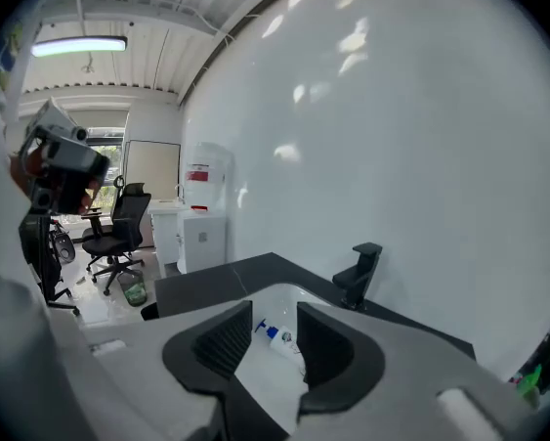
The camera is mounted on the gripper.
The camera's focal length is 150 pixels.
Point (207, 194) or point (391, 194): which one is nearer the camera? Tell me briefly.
Going with point (391, 194).
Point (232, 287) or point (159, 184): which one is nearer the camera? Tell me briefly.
Going with point (232, 287).
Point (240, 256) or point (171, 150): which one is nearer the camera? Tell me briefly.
Going with point (240, 256).
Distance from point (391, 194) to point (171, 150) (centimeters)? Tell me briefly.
Roughly 300.3 cm.
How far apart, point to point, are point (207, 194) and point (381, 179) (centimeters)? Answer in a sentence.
It's about 88.7 cm.
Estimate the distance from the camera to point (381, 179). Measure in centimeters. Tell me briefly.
34.9 cm from the camera.
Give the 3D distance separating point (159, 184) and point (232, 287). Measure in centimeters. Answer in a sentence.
I get 259.2 cm.
